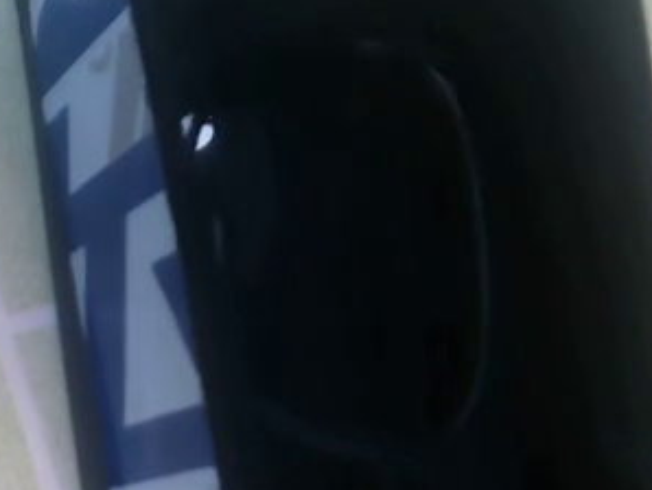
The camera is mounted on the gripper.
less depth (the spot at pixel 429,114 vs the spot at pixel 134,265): The spot at pixel 134,265.
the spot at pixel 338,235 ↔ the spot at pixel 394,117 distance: 1.9 cm.
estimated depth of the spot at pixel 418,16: 18.1 cm.
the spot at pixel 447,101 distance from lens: 18.5 cm.
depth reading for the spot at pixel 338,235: 17.8 cm.
